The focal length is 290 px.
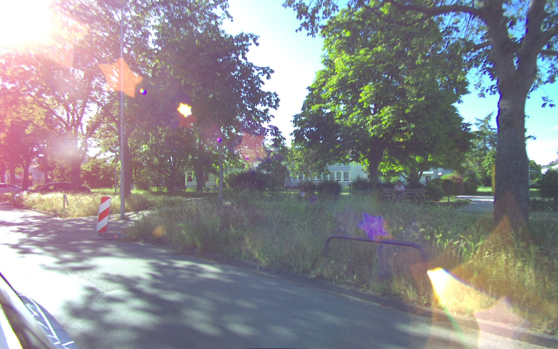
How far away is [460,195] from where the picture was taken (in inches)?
894

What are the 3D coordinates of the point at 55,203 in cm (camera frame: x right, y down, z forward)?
(-1172, 156, 1551)

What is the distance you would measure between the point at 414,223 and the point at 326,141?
1226 centimetres

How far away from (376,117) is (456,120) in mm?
4798

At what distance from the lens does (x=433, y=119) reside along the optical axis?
42.7 feet

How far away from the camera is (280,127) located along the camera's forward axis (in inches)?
446

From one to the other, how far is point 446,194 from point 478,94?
6.82 meters

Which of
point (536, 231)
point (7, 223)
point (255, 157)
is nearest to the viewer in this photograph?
point (536, 231)

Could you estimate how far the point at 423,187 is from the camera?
14436 mm

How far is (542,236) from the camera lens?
4.73 meters

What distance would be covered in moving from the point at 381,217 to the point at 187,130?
729 centimetres

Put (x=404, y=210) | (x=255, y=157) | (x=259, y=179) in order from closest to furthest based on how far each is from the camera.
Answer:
(x=404, y=210), (x=259, y=179), (x=255, y=157)

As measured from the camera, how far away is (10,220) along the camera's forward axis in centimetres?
1239

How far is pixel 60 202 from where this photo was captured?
14.9m

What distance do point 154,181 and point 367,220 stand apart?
29.2 meters

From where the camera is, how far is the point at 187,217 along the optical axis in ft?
29.3

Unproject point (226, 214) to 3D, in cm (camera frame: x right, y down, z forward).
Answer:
(-139, 114, 839)

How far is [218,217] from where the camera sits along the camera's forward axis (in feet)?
27.8

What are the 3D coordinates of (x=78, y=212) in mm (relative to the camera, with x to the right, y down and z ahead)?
(-8766, 1674, 12927)

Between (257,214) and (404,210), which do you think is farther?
(257,214)

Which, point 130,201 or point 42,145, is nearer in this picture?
point 130,201

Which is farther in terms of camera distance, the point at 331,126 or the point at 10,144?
the point at 10,144

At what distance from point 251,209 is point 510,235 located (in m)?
5.87
